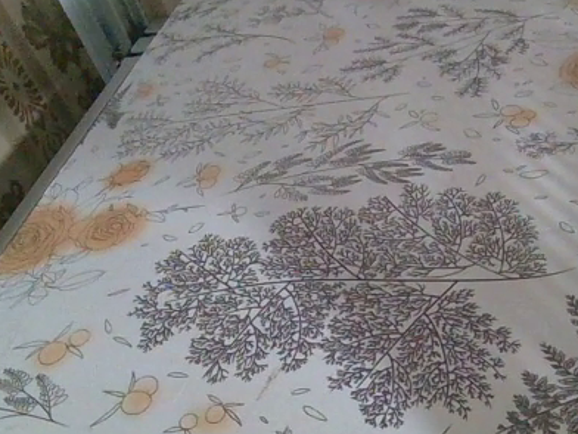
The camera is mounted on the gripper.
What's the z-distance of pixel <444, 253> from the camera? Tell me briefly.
Pixel <444, 253> lies at roughly 20.6 cm from the camera.

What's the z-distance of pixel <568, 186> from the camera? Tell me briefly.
Pixel <568, 186> lies at roughly 21.3 cm from the camera.

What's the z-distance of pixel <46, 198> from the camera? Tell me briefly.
Pixel <46, 198> lies at roughly 30.3 cm from the camera.

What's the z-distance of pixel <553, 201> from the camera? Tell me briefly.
Pixel <553, 201> lies at roughly 21.0 cm from the camera.

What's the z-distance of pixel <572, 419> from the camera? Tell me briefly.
Pixel <572, 419> lies at roughly 14.9 cm from the camera.

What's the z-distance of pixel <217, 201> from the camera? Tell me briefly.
Pixel <217, 201> lies at roughly 26.4 cm from the camera.

